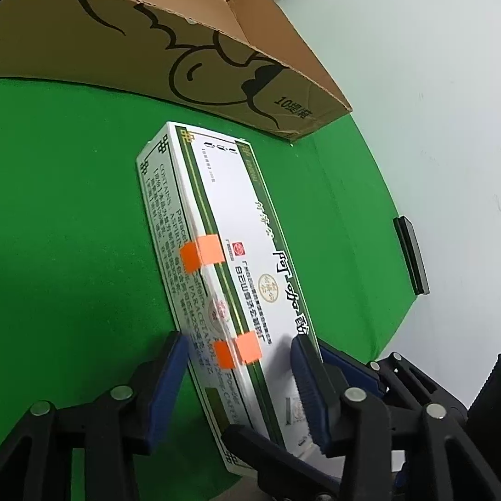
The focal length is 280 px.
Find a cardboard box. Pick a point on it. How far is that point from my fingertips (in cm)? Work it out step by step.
Where the fingertips would meet: pixel (238, 338), depth: about 13.1 cm
Cardboard box: pixel (239, 308), depth: about 11.7 cm
Forward = object depth - fingertip depth = 11.7 - 13.1 = -1.4 cm
Right of the fingertips: about 0.1 cm
Down from the fingertips: about -1.7 cm
Straight-line distance = sqrt(forward^2 + right^2 + down^2) = sqrt((-1.4)^2 + 0.1^2 + (-1.7)^2) = 2.2 cm
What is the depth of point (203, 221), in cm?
11.9
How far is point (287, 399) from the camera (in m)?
0.120
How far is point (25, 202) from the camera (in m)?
0.098
